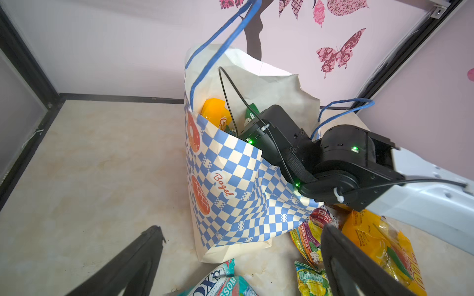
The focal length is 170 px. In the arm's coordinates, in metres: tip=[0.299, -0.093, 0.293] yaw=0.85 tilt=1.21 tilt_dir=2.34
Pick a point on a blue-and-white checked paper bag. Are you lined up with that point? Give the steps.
Blue-and-white checked paper bag: pixel (231, 179)
Spot straight below the gripper: (208, 279)
Gap right in the image: about -0.002 m
Gap up in the image: about 0.048 m
Image right, in the arm's axes = (cos(yaw), sin(yaw)) = (cos(0.85), sin(0.85)) = (0.660, 0.751)
Image up, in the arm's axes = (-sin(yaw), cos(yaw)) = (-0.751, 0.660)
Move = gap right * image right + gap up * image up = -0.002 * (0.660, 0.751) + 0.048 * (-0.751, 0.660) = (-0.037, 0.030) m
Goal = tip + move = (0.299, -0.093) + (-0.037, 0.030) = (0.262, -0.063) m
Distance to move = sqrt((-0.037)^2 + 0.030^2) = 0.048 m
Lined up (within 0.02 m)? 0.048 >= 0.02, so no
